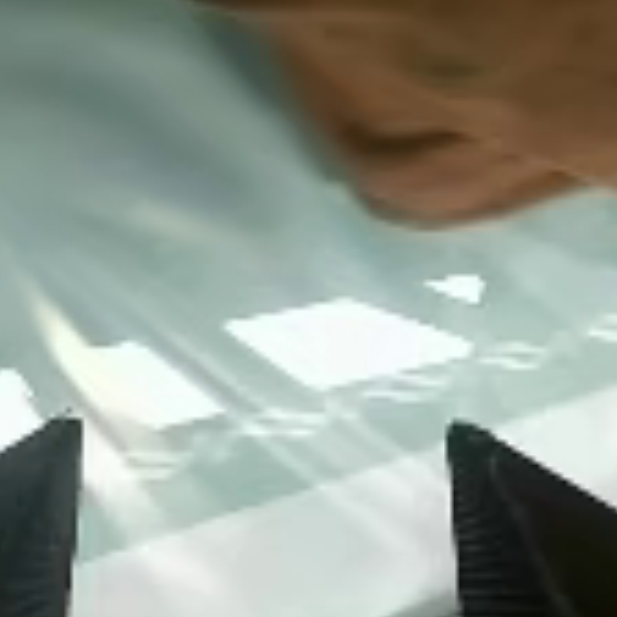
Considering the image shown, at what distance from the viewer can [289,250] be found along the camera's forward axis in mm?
276

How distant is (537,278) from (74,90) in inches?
5.60

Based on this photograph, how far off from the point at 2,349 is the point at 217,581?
0.088m

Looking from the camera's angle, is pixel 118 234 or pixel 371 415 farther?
pixel 371 415

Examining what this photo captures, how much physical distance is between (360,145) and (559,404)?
0.375ft

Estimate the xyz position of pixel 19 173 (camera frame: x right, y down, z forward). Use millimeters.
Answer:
(-51, -24, 230)

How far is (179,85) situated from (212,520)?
0.101 metres

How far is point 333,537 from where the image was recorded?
320 mm

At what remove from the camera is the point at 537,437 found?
355 millimetres

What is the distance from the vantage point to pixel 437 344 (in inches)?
12.45

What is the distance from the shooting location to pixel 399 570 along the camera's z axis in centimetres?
34.1

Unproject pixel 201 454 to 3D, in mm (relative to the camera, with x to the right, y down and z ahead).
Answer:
(-23, 31, 284)

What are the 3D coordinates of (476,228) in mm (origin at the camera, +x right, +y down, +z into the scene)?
(39, -19, 309)

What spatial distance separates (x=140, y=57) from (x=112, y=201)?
27mm

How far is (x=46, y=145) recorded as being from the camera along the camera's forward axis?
0.231m

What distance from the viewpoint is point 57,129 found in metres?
0.232

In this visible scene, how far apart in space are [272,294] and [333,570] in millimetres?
83

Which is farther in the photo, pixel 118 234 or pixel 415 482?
pixel 415 482

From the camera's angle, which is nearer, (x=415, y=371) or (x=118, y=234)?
(x=118, y=234)

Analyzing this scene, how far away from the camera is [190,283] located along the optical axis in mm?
264

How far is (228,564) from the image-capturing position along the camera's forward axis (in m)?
0.302
